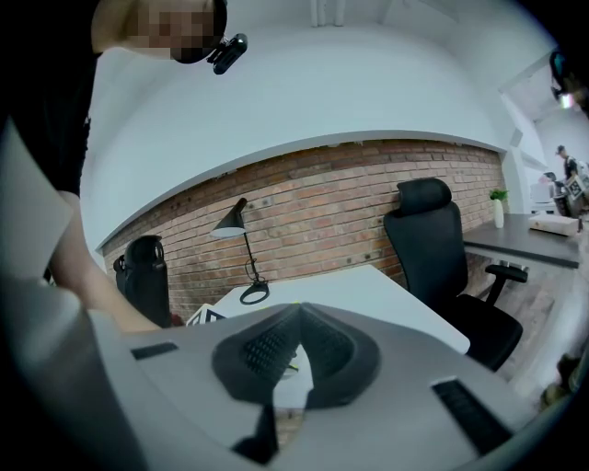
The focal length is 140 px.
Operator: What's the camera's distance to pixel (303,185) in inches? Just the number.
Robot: 29.3
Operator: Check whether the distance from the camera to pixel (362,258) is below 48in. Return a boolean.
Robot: True
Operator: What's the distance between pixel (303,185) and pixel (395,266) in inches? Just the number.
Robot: 28.6
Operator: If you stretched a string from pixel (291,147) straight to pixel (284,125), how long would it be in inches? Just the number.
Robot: 4.6
